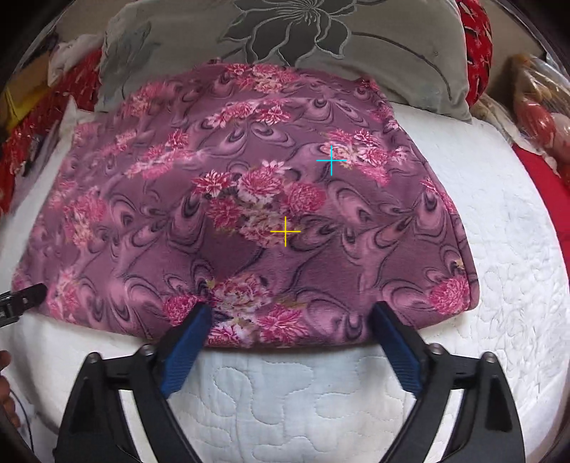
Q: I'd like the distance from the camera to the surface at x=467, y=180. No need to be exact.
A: approx. 17 cm
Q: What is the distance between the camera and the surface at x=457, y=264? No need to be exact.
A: approx. 11 cm
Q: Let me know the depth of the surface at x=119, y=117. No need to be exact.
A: approx. 18 cm
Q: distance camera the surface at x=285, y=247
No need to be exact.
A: approx. 12 cm
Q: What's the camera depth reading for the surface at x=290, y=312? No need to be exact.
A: approx. 11 cm
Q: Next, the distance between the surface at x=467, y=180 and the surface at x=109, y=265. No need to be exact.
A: approx. 33 cm
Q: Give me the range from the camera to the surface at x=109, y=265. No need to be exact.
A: approx. 11 cm
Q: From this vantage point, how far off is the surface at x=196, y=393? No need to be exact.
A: approx. 10 cm
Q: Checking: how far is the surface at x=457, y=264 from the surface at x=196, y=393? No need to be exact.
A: approx. 18 cm
